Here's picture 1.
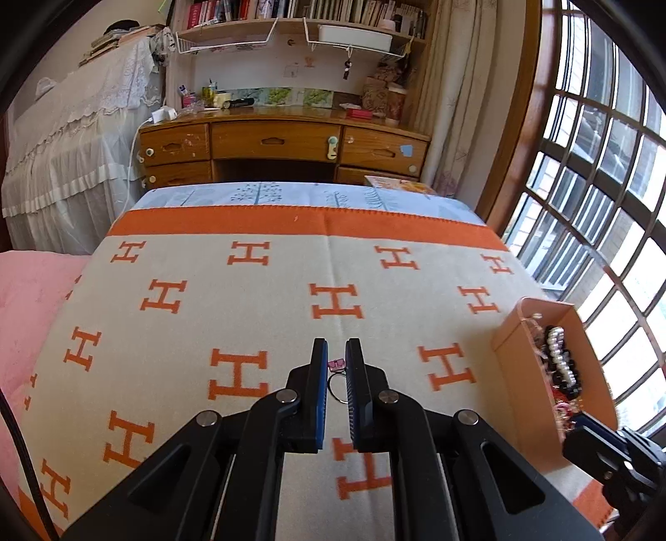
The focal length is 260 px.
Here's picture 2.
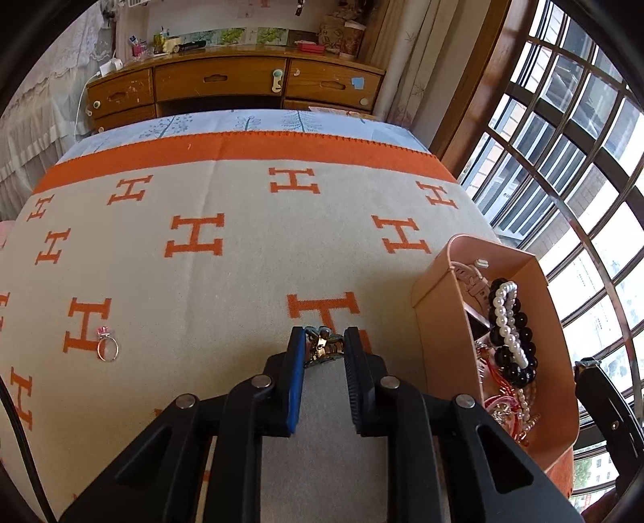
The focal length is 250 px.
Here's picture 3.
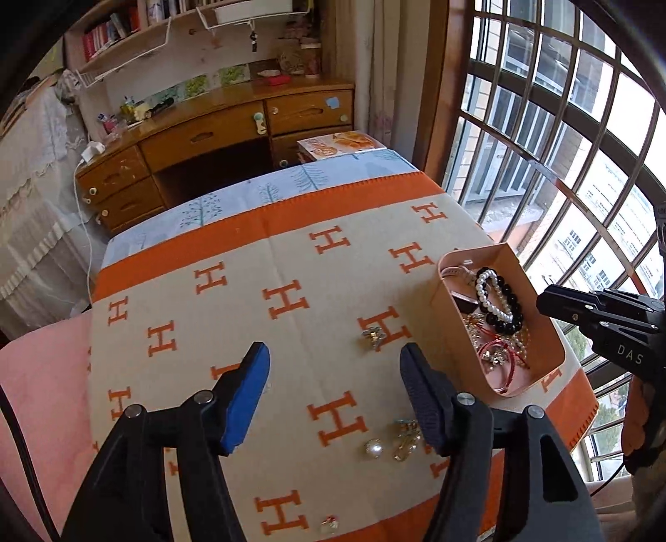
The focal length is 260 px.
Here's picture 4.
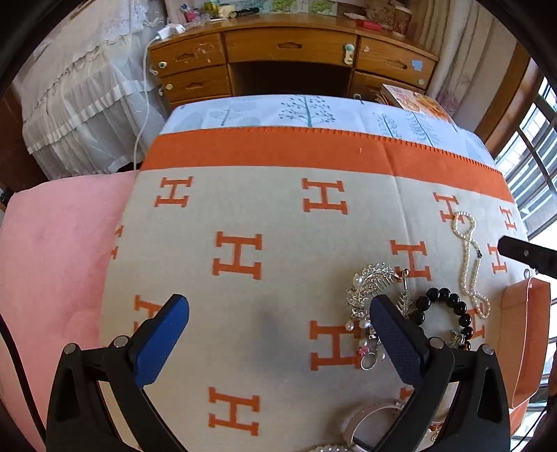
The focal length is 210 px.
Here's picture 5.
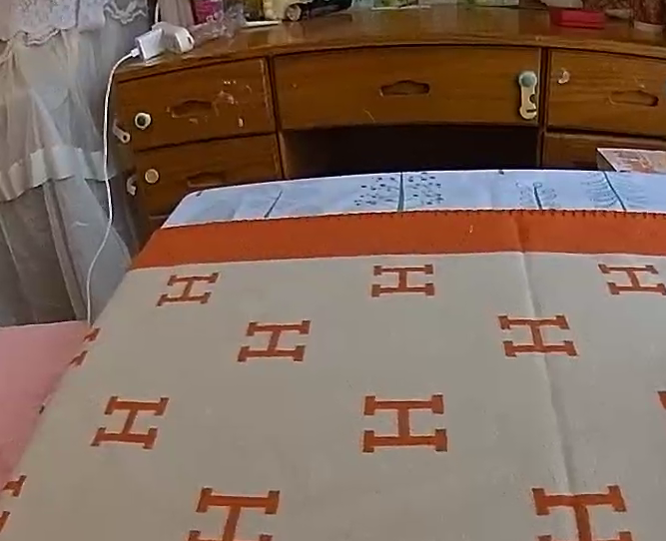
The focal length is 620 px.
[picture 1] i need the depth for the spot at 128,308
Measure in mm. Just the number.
197
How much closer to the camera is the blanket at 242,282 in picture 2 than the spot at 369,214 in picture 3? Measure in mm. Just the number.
227
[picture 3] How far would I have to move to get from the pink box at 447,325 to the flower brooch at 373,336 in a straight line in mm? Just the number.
83
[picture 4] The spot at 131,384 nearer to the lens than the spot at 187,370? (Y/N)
Y
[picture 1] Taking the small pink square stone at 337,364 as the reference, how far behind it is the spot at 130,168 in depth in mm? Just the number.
577
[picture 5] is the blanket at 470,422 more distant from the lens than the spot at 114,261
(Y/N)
N
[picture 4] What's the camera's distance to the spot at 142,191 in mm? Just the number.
234
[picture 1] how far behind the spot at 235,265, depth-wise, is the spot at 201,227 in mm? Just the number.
46
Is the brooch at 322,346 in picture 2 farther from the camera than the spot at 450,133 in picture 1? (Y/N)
N
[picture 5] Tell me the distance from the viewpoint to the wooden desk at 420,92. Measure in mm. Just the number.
1103
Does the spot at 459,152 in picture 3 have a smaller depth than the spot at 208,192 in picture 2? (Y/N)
N
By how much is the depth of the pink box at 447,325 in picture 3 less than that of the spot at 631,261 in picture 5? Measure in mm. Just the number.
188
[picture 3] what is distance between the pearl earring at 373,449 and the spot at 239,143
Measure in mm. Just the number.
993
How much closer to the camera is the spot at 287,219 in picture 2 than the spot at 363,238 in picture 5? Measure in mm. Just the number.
327
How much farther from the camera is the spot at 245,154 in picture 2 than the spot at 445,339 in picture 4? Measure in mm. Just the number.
97
